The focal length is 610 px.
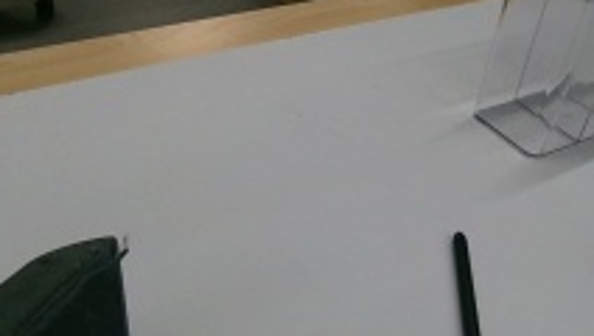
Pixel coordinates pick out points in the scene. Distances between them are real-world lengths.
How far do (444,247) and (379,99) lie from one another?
0.144 meters

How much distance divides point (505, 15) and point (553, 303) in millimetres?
175

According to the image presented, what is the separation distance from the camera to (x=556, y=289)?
0.930 ft

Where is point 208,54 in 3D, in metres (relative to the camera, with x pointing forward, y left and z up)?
(0.454, 0.063, 0.081)

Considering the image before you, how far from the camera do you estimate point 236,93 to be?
16.21 inches

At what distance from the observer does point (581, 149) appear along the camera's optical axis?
15.10 inches

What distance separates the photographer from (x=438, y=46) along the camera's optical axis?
0.489 m

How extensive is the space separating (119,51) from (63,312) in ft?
1.423

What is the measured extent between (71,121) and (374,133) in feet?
0.598

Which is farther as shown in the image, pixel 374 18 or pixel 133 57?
pixel 374 18

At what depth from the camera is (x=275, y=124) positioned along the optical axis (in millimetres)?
384

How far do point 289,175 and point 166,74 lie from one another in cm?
13.4

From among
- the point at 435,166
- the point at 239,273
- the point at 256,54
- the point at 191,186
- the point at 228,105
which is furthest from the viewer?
the point at 256,54

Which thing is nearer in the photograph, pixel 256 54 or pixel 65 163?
pixel 65 163

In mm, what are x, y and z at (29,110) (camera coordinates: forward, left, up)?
(379, 160, 33)

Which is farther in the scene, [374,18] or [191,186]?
[374,18]

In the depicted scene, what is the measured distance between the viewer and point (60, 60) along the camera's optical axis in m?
0.468

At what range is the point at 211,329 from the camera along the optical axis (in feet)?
0.842

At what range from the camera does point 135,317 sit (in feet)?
0.852

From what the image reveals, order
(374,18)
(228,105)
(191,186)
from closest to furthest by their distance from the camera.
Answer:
(191,186), (228,105), (374,18)

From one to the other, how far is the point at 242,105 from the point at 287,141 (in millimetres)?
48

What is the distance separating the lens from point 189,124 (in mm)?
380

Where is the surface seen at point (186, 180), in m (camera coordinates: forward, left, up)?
(0.336, 0.059, -0.007)
